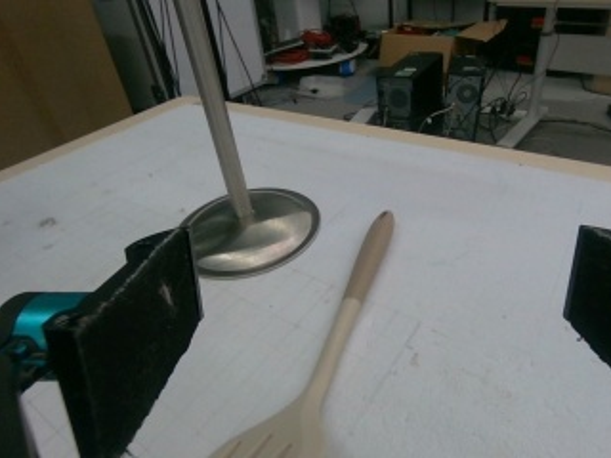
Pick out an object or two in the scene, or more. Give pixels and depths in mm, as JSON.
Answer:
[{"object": "spatula", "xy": [344, 334], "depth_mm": 289}]

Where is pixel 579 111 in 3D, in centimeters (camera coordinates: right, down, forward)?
(136.7, -58.7, 195.8)

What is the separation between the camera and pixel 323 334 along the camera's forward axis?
298mm

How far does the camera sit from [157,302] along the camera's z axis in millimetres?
76

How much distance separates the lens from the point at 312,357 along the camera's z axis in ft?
0.93

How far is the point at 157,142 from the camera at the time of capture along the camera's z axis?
25.47 inches

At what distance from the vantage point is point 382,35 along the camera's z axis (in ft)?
8.68

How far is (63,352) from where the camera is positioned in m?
0.06

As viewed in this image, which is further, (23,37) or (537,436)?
(23,37)

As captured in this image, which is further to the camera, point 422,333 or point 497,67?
point 497,67

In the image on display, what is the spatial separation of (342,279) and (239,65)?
2.73 metres

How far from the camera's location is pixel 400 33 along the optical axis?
263.3cm

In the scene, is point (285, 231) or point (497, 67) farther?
point (497, 67)

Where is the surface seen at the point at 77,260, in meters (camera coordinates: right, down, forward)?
(-0.221, 0.031, 0.421)

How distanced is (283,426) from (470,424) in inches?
4.25

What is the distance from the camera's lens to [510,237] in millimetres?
350

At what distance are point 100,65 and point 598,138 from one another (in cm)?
228.6

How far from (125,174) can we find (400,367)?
0.46 metres
